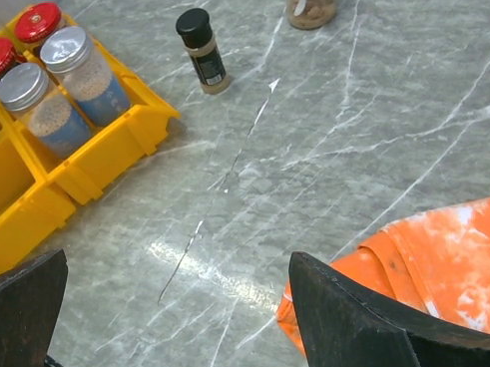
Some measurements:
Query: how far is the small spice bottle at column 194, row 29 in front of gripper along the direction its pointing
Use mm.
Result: 362
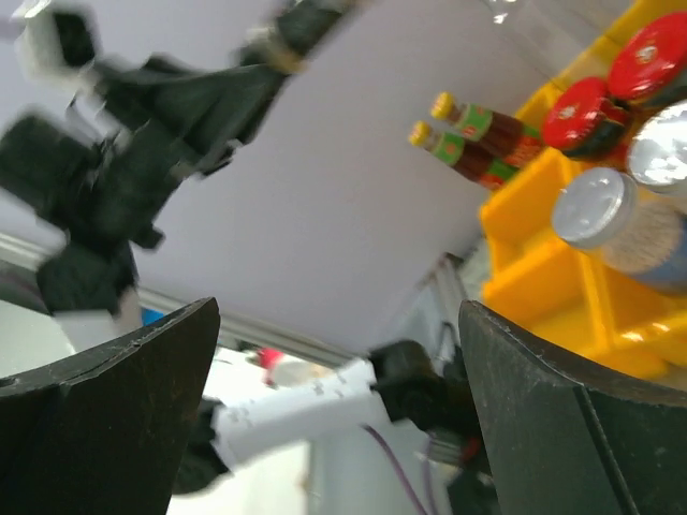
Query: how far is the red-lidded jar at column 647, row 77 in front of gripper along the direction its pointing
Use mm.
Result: 212
